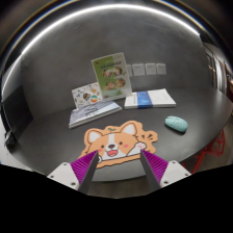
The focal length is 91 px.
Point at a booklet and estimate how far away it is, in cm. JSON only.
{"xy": [91, 110], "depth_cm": 54.6}
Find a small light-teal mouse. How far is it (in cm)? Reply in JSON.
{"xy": [176, 124], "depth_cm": 28.7}
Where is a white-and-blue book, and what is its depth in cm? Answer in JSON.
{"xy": [152, 99], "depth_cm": 51.1}
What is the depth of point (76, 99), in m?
0.63
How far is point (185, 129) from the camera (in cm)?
26.4
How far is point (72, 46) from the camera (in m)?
0.47
